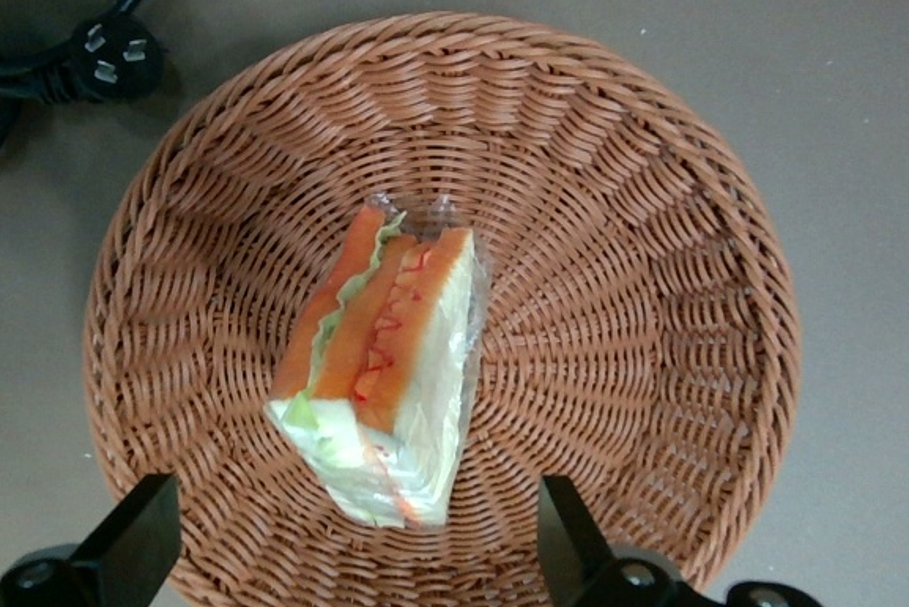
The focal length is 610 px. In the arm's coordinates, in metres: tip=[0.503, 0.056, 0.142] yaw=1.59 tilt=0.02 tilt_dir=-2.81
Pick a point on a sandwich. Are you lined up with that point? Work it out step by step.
Sandwich: pixel (382, 368)
Where the gripper would land: (368, 458)
Gap right in the picture ≈ 0.004 m
Gap up in the picture ≈ 0.026 m
Picture right, in the arm's axes = (cos(yaw), sin(yaw)) = (cos(1.59), sin(1.59)) = (-0.019, 1.000)
Picture up, in the arm's axes = (-sin(yaw), cos(yaw)) = (-1.000, -0.019)
Move = gap right × picture right + gap up × picture up = 0.004 × (-0.019, 1.000) + 0.026 × (-1.000, -0.019) = (-0.026, 0.004) m
New position = tip + move = (0.503, 0.056) + (-0.026, 0.004) = (0.477, 0.060) m
Length of the move = √((-0.026)² + 0.004²) = 0.026 m
Lined up (within 0.02 m)? 0.026 ≥ 0.02, so no
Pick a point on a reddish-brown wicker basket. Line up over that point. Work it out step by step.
Reddish-brown wicker basket: pixel (643, 267)
Where the gripper would land: (368, 458)
Gap right in the picture ≈ 0.121 m
Gap up in the picture ≈ 0.044 m
Picture right, in the arm's axes = (cos(yaw), sin(yaw)) = (cos(1.59), sin(1.59)) = (-0.019, 1.000)
Picture up, in the arm's axes = (-sin(yaw), cos(yaw)) = (-1.000, -0.019)
Move = gap right × picture right + gap up × picture up = 0.121 × (-0.019, 1.000) + 0.044 × (-1.000, -0.019) = (-0.046, 0.120) m
New position = tip + move = (0.503, 0.056) + (-0.046, 0.120) = (0.457, 0.176) m
Length of the move = √((-0.046)² + 0.120²) = 0.129 m
Lined up before moving (within 0.02 m)? 0.129 ≥ 0.02, so no
